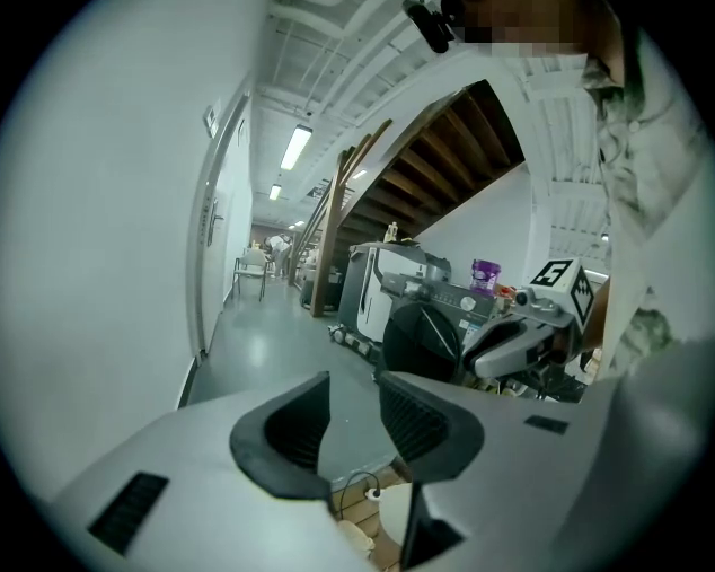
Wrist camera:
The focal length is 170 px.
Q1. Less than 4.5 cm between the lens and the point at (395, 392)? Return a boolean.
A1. False

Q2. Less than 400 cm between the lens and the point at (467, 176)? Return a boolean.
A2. True

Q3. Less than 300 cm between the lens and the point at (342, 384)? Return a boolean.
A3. True

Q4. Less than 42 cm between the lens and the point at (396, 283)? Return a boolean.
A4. False

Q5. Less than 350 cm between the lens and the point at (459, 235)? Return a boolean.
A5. True

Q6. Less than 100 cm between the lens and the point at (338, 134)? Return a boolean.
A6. False

